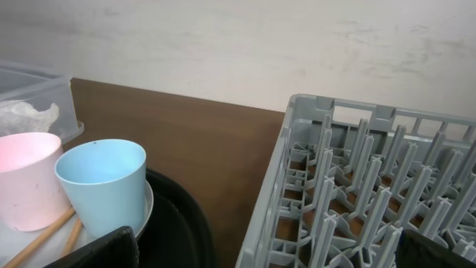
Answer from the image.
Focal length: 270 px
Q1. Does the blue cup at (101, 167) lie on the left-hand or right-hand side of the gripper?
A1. left

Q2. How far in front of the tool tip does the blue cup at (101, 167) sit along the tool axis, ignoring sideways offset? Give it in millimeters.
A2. 192

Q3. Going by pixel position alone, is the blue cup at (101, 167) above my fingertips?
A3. yes

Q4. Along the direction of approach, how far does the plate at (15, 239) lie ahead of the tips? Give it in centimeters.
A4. 13.6

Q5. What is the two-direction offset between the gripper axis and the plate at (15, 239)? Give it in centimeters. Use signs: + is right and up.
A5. -25.7, -13.5

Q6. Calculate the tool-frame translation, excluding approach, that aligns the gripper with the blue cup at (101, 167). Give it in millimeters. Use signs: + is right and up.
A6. -186, -81

